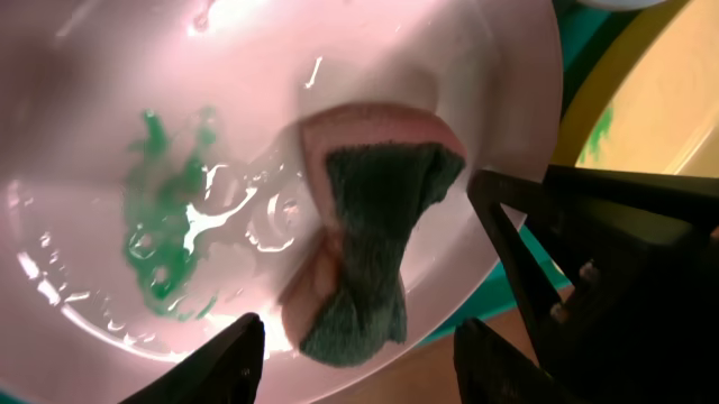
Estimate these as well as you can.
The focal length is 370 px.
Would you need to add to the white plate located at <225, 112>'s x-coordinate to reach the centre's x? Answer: Yes
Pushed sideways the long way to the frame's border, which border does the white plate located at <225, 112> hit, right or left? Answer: Right
